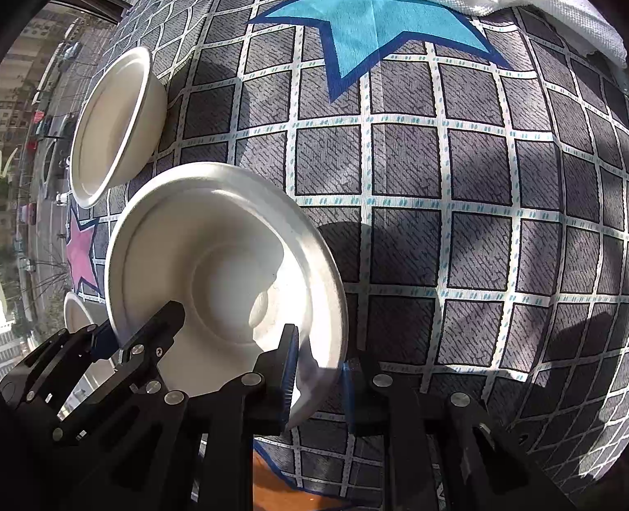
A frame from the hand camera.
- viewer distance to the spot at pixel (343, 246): 16 centimeters
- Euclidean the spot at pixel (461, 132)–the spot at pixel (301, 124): 11 centimeters
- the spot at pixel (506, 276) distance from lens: 13 centimeters
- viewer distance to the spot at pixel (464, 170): 13 centimeters
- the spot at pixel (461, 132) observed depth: 13 centimeters
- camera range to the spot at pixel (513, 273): 13 centimeters
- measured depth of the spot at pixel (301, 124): 16 centimeters
